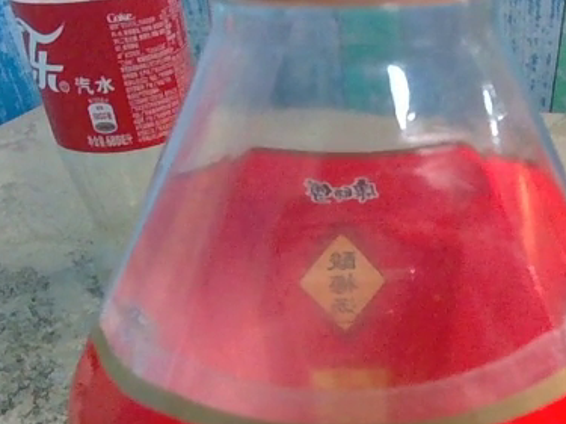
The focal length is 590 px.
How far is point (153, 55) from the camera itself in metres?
0.267

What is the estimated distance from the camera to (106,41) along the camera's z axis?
257mm

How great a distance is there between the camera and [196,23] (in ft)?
2.494

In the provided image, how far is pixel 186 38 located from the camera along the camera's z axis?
28.6cm

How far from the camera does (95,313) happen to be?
1.158 ft

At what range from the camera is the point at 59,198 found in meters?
0.494

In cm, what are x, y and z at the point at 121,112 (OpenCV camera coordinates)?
(-6.9, -4.2, 27.0)

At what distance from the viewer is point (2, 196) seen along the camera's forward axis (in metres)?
0.506

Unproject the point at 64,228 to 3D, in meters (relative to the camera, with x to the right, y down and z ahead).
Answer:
(-0.156, 0.013, 0.449)

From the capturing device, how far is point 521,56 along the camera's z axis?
2.051 feet

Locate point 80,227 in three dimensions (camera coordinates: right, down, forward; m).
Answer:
(-0.145, 0.012, 0.449)

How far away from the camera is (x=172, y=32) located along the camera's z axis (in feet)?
0.892

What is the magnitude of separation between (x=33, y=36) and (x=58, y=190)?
0.856 ft
